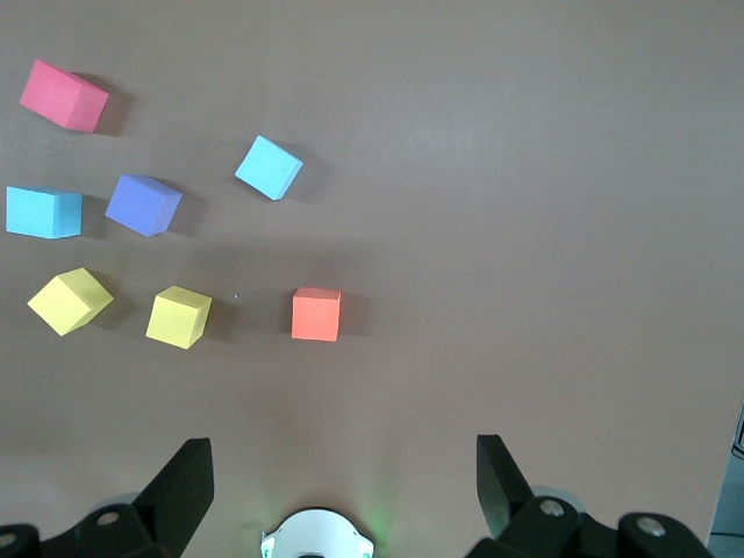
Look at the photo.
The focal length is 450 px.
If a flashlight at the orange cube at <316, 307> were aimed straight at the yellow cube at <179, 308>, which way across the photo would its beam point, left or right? left
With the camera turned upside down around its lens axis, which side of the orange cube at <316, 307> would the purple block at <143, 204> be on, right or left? right
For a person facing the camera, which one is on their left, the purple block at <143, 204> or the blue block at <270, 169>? the blue block
